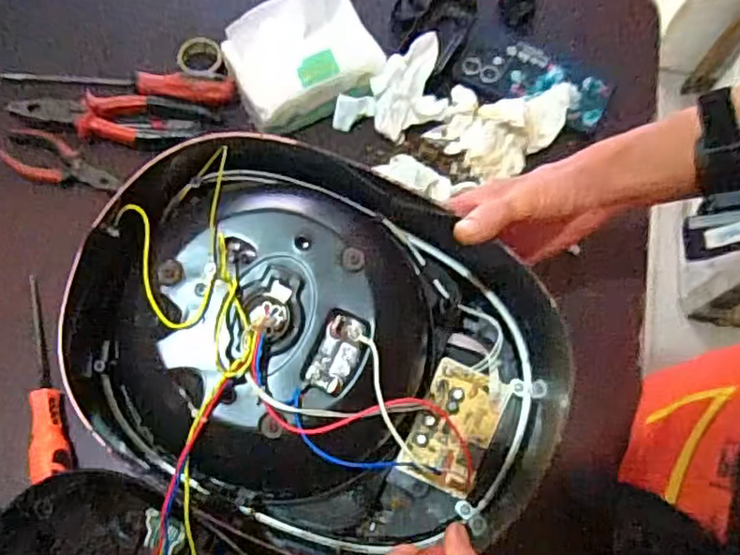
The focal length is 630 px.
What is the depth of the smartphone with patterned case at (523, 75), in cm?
66.4
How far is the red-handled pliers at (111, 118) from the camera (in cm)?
64.3
